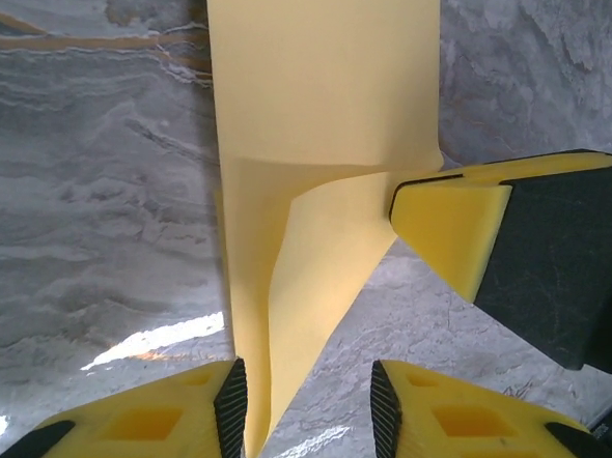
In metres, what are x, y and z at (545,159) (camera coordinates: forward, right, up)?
(0.134, 0.079, 0.023)

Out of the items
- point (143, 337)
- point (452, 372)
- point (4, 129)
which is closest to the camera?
point (4, 129)

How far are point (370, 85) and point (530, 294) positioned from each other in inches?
3.21

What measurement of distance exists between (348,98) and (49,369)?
0.113m

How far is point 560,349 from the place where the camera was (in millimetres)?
111

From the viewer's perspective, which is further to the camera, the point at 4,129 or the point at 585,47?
the point at 585,47

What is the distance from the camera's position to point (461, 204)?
0.379ft

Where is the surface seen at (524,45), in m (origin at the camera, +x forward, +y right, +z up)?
(0.184, 0.099, 0.084)

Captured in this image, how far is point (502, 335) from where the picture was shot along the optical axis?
0.730ft

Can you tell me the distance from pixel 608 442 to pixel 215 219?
0.426m

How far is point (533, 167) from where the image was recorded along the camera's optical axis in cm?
12.1

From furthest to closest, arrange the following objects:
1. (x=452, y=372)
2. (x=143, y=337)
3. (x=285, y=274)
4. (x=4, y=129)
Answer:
(x=452, y=372)
(x=285, y=274)
(x=143, y=337)
(x=4, y=129)

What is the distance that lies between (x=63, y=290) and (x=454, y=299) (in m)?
0.159

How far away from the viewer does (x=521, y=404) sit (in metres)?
0.068

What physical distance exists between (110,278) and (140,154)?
32mm

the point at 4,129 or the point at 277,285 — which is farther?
the point at 277,285

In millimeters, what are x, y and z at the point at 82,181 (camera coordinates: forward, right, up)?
(94, -52, 11)

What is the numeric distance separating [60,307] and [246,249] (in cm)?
5.0

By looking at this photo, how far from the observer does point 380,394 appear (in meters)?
0.087

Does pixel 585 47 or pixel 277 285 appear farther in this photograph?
pixel 585 47

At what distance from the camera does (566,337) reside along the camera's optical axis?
0.361ft

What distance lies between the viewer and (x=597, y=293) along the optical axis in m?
0.105

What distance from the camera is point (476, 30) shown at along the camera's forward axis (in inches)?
6.44
